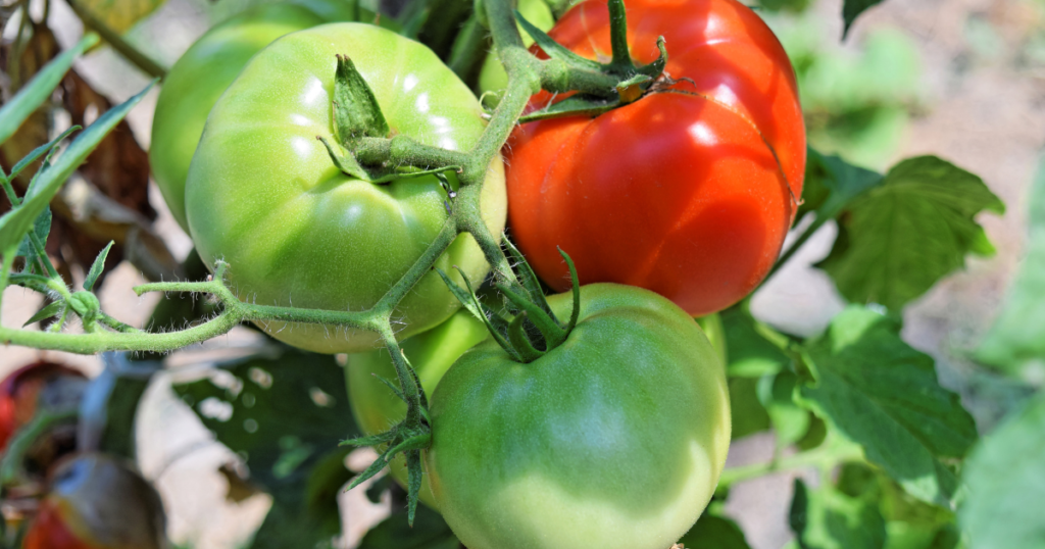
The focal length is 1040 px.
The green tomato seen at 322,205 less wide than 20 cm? Yes
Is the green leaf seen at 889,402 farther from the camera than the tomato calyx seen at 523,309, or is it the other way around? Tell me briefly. The green leaf.
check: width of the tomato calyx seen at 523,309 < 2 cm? No
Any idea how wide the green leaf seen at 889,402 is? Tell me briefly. 3.4 cm or so.
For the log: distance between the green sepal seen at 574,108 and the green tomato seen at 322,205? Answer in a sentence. That's roughly 6.6 cm.
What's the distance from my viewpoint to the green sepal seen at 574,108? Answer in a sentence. It's about 25.5 cm away.
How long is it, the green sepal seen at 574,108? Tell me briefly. Looks like 2.5 cm.
